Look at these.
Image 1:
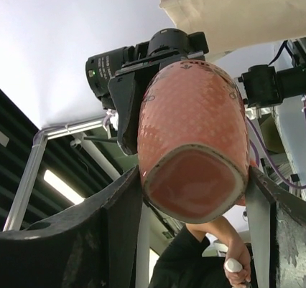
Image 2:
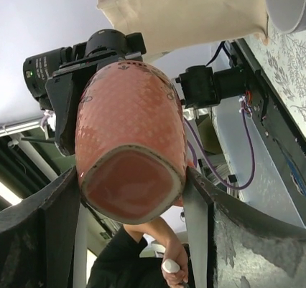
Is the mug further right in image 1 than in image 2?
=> yes
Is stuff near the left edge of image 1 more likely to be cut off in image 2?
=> yes
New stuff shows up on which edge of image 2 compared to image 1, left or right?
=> right
